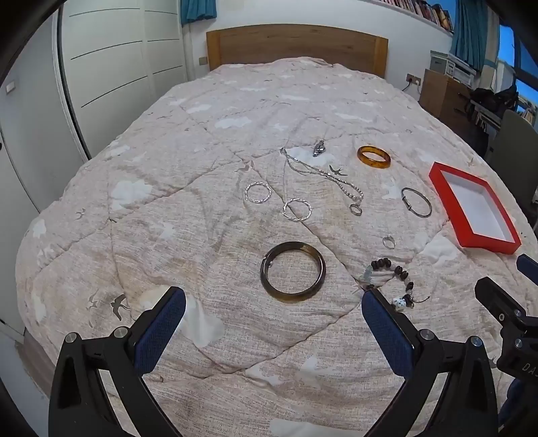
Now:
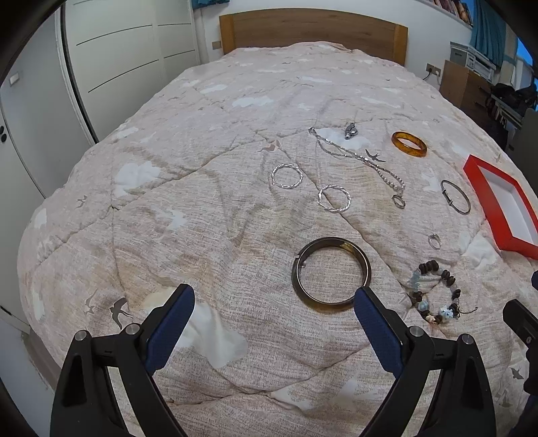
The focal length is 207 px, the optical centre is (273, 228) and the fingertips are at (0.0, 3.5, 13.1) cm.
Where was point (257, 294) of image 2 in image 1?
[231, 287]
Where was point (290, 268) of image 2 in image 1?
[258, 267]
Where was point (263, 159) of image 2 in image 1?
[239, 179]
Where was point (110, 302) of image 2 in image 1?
[111, 298]
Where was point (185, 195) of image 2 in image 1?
[174, 210]
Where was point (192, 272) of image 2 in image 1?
[180, 272]
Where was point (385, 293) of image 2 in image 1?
[339, 285]
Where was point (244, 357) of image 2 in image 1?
[222, 338]
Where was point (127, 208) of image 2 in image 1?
[123, 220]
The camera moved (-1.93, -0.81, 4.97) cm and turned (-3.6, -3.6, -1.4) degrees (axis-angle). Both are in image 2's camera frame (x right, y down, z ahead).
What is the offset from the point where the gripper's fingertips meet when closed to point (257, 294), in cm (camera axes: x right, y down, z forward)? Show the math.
In image 1: (231, 287)
Lens distortion: small
Corrected for the turn = (231, 287) rotated by (3.6, 3.6, 1.4) degrees = (244, 272)
Disparity in y = 272 − 294 = -22 px
Pixels from centre = 272 − 228 = 44 px
Depth = (focal length × move down − pixels from centre × move ahead) ÷ disparity = (207 × (-0.81) − 44 × 4.97) ÷ (-22) = (-167.67 − 218.68) ÷ (-22) = -386.35 ÷ (-22) = 17.6 cm
Right of the camera ≈ -1.4 cm
Down from the camera ≈ 5.8 cm
Offset = (right, down, depth) − fingertips = (-1.4, 5.8, 17.6) − (0.0, 3.5, 13.1) = (-1.4, 2.3, 4.5) cm
Between the fingers? no
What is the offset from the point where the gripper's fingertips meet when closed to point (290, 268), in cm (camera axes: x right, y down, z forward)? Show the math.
In image 1: (258, 267)
Lens distortion: small
Corrected for the turn = (258, 267) rotated by (3.6, 3.6, 1.4) degrees = (270, 253)
Disparity in x = 270 − 290 = -20 px
Pixels from centre = 270 − 273 = -3 px
Depth = (focal length × move right − pixels from centre × move ahead) ÷ disparity = (207 × (-1.93) − (-3) × 4.97) ÷ (-20) = (-399.51 − (-14.91)) ÷ (-20) = -384.6 ÷ (-20) = 19.2 cm
Right of the camera = (x − centre x) × depth ÷ focal length = (290 − 273) × 19.2 ÷ 207 = 1.6 cm
Down from the camera = (y − centre y) × depth ÷ focal length = (268 − 228) × 19.2 ÷ 207 = 3.7 cm
Offset = (right, down, depth) − fingertips = (1.6, 3.7, 19.2) − (0.0, 3.5, 13.1) = (1.6, 0.2, 6.1) cm
Between the fingers? no
